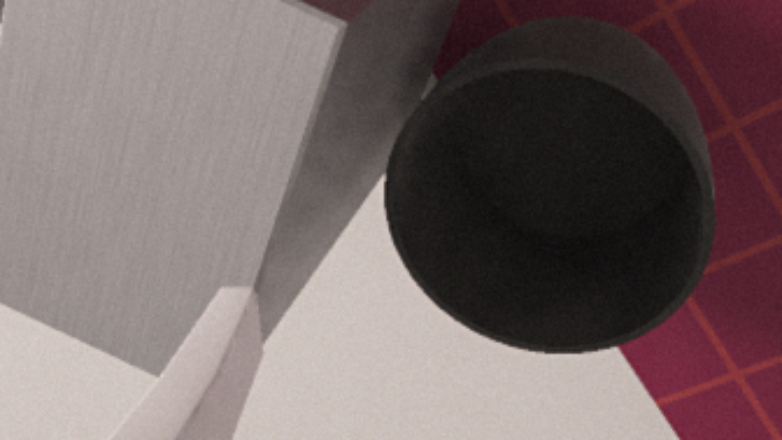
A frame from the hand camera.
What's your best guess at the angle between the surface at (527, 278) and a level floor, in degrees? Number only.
84
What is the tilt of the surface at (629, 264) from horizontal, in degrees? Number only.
83
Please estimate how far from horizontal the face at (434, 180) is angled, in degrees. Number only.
84
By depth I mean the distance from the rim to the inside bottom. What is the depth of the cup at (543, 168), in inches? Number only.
1.7
